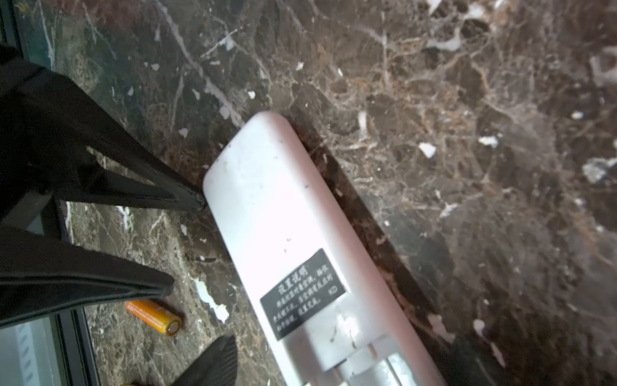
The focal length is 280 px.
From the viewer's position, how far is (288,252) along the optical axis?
11.2 centimetres

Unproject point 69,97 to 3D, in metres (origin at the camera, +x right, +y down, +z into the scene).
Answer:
(-0.101, -0.039, 0.133)

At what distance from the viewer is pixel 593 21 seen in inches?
2.90

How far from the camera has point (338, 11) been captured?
0.404 feet

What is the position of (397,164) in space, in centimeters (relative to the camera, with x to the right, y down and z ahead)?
(3.5, -1.0, 10.6)

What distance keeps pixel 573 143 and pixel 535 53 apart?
0.029 metres

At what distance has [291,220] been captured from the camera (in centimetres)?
11.2

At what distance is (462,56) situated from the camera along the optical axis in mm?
94

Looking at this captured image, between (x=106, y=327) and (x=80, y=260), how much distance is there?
14.5cm

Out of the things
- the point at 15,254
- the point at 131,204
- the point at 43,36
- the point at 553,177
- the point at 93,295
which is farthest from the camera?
the point at 43,36

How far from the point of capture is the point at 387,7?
11.0 centimetres

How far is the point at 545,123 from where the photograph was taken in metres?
0.080

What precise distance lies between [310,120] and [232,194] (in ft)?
0.155

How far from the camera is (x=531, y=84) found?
8.2 cm

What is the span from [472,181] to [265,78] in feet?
0.354

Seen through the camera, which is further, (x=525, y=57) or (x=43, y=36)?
(x=43, y=36)

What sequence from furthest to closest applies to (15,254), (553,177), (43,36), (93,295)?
(43,36), (93,295), (15,254), (553,177)

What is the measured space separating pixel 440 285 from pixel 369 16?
0.342 ft

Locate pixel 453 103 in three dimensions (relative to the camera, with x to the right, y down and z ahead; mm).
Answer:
(53, -30, 95)

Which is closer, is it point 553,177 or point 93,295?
point 553,177

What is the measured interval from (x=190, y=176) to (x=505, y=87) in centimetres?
16.3

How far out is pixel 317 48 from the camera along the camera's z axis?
12.9 cm
